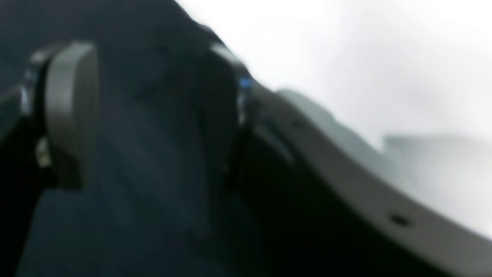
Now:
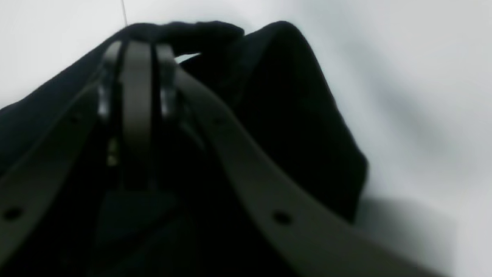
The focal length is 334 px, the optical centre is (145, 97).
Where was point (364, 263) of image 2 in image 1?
on the gripper
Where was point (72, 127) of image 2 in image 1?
on the gripper
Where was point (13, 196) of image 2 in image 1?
on the gripper
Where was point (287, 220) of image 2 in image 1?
on the gripper
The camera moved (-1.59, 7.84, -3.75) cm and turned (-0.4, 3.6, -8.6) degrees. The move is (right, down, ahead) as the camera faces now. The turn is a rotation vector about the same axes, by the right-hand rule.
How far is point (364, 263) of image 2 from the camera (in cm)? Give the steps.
In image 1: it moves with the camera, so can't triangulate
Depth ≈ 4.9 cm
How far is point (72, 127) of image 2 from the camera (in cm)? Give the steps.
In image 1: it moves with the camera, so can't triangulate
Depth ≈ 8.3 cm
